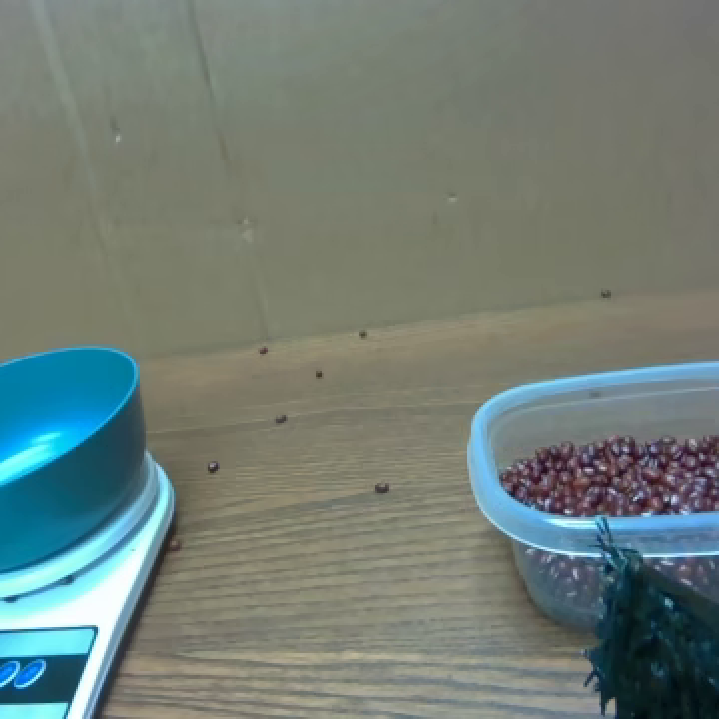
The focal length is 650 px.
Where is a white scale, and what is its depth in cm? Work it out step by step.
Pixel: (56, 606)
Opposite edges: (10, 571), (133, 620)
Size in pixels = √((133 - 10)² + (620 - 571)²) = 132 px
Real size ≈ 7.1 cm
Distance = focal length × real size / size in pixels = 650 × 7.1 / 132 = 35.0 cm
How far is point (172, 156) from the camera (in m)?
0.59
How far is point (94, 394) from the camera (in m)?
0.45
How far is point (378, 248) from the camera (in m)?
0.60
